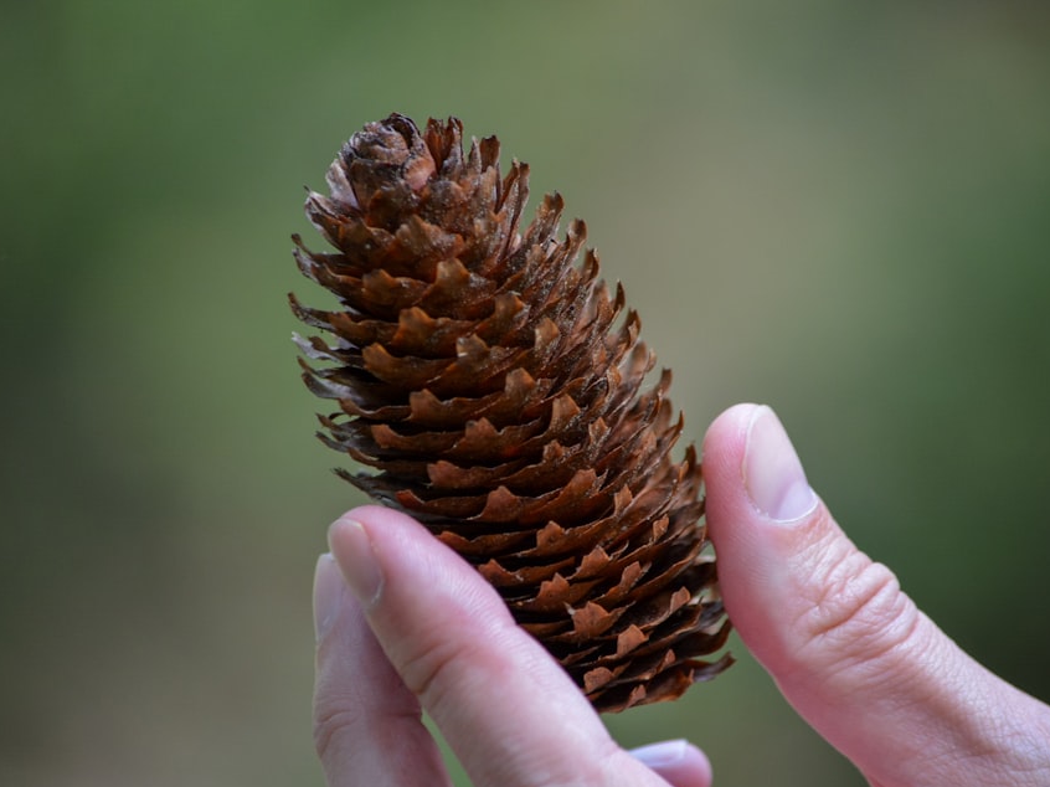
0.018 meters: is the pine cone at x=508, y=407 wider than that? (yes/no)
yes
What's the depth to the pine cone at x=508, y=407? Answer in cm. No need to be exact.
Estimated at 22 centimeters.
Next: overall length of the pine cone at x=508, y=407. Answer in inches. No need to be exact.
close to 3 inches
